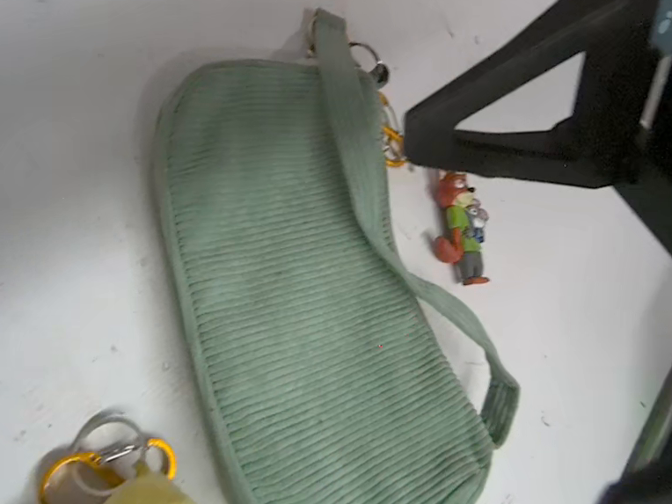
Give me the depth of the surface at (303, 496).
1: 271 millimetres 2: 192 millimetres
1
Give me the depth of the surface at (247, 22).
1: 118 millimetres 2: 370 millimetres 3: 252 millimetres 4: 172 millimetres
2
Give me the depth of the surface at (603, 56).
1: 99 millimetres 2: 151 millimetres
2
